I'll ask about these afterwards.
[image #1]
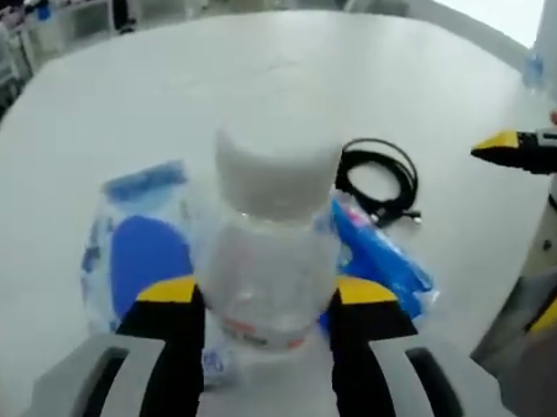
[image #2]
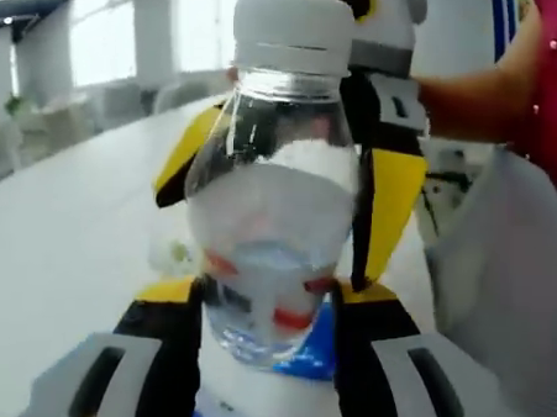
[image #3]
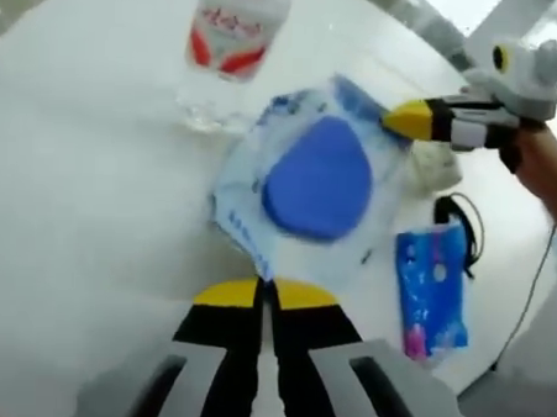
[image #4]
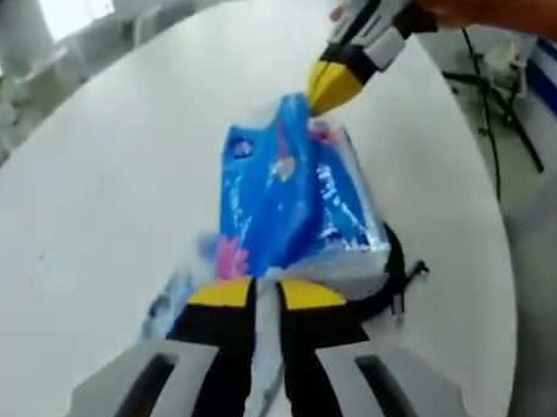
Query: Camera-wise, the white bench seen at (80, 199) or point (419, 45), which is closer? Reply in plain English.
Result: Of the white bench seen at (80, 199) and point (419, 45), the camera is closer to the white bench seen at (80, 199).
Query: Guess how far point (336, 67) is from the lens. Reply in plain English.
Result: The distance between the camera and point (336, 67) comes out to 17.4 cm.
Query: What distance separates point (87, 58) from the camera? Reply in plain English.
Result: By my estimate, point (87, 58) is 155.5 cm from the camera.
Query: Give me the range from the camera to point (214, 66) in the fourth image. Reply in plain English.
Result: Point (214, 66) in the fourth image appears at a camera distance of 57.7 cm.
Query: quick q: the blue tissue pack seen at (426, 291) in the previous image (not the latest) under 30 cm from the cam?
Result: Yep.
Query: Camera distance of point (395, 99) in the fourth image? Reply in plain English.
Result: Point (395, 99) in the fourth image lies at roughly 39.7 cm from the camera.
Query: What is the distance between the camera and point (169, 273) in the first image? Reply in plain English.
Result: Along the camera's viewing axis, point (169, 273) in the first image is 19.9 cm out.
